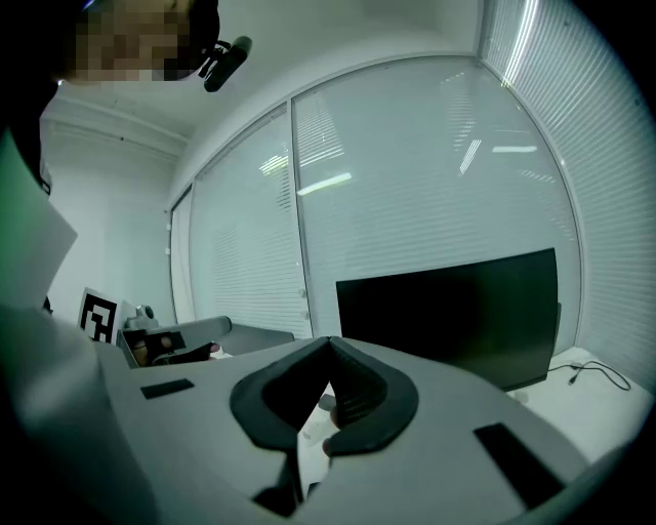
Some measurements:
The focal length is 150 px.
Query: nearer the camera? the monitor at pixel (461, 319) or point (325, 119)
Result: monitor at pixel (461, 319)
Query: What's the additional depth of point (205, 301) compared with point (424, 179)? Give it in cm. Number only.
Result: 57.0
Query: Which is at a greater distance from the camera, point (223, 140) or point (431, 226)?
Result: point (223, 140)
